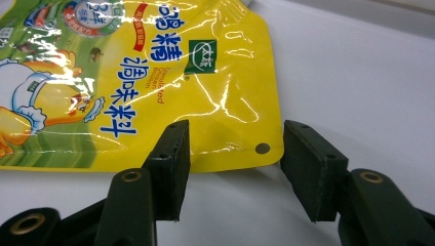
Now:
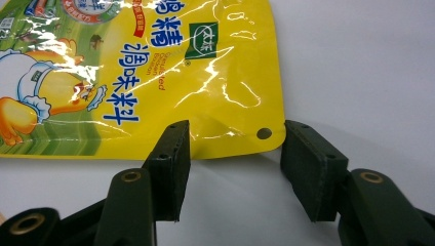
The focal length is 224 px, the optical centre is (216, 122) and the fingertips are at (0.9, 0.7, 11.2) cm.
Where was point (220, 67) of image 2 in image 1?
[219, 82]
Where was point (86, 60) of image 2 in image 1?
[85, 72]
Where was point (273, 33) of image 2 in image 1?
[270, 52]
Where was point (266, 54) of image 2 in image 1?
[263, 72]
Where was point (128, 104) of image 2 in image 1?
[126, 116]
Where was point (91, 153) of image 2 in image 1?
[86, 165]
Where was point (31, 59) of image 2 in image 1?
[28, 70]
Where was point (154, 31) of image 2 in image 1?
[154, 46]
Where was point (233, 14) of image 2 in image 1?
[231, 33]
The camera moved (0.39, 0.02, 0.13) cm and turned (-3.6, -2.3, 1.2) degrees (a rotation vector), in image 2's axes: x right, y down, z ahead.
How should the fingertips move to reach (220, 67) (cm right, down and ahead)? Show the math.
In image 1: (219, 82)
Lens distortion: small
With the camera's turn undone = (219, 82) rotated by (3.6, 2.3, -1.2) degrees = (227, 67)
Disparity in x = 227 - 220 = 7 px, too small to triangulate
Estimated depth ≈ 12.7 cm
Right of the camera = (x - centre x) * depth / focal length = (220 - 216) * 12.7 / 224 = 0.2 cm
Down from the camera = (y - centre y) * depth / focal length = (67 - 122) * 12.7 / 224 = -3.1 cm
Offset = (right, down, depth) - fingertips = (0.2, -3.1, 12.7) - (0.9, 0.7, 11.2) = (-0.7, -3.8, 1.5) cm
Between the fingers? no
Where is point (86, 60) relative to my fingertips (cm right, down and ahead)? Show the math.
In image 1: (85, 72)
Lens distortion: small
With the camera's turn undone = (85, 72) rotated by (3.6, 2.3, -1.2) degrees = (94, 61)
Disparity in x = 94 - 86 = 8 px, too small to triangulate
Estimated depth ≈ 14.1 cm
Right of the camera = (x - centre x) * depth / focal length = (86 - 216) * 14.1 / 224 = -8.2 cm
Down from the camera = (y - centre y) * depth / focal length = (60 - 122) * 14.1 / 224 = -3.9 cm
Offset = (right, down, depth) - fingertips = (-8.2, -3.9, 14.1) - (0.9, 0.7, 11.2) = (-9.1, -4.6, 2.9) cm
Between the fingers? no
